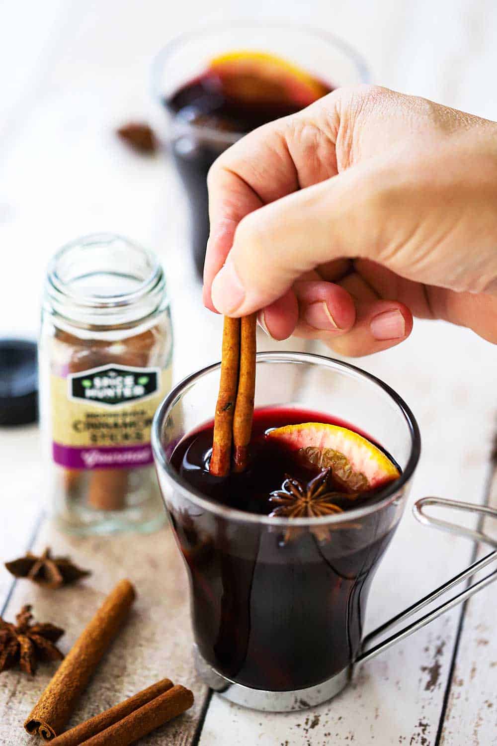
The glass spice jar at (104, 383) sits 0.452 m from the camera.
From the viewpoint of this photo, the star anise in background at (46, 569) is 0.454 m away.
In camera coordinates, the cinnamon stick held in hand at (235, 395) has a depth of 0.400 m.
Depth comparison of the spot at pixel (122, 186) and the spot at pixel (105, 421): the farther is the spot at pixel (122, 186).
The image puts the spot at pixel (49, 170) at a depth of 0.638 m.
